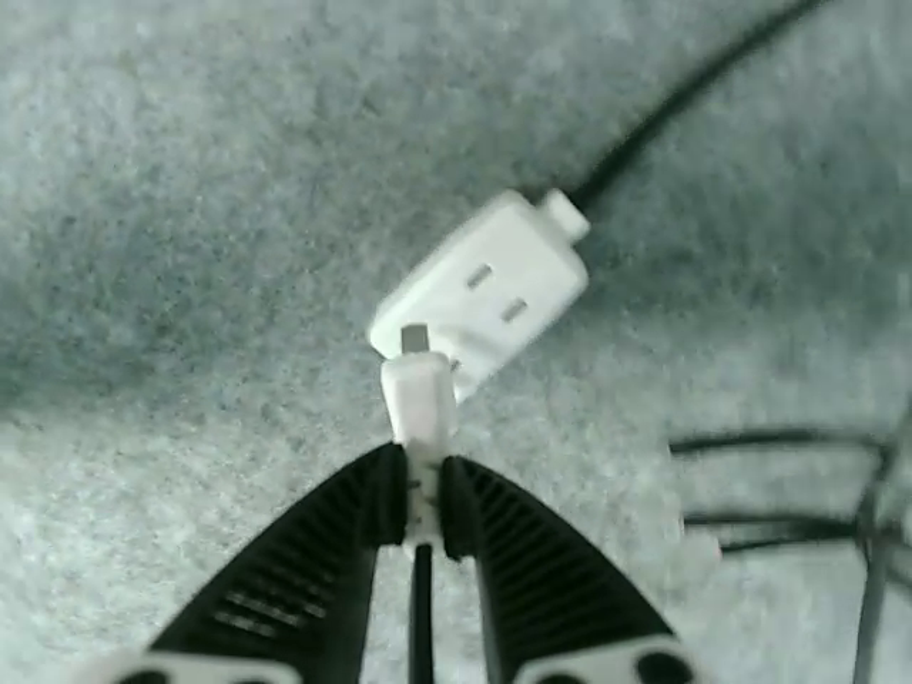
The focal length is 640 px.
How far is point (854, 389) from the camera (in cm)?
19.1
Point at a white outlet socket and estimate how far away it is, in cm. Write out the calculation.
Position in the image: (488, 291)
Endpoints: (442, 242), (532, 340)
Size in pixels = sqrt((532 - 442)**2 + (340 - 242)**2) = 133 px
Physical size ~ 3.3 cm
Distance = focal length * physical size / size in pixels = 640 * 3.3 / 133 = 15.9 cm
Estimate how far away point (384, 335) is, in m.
0.157
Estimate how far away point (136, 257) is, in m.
0.166
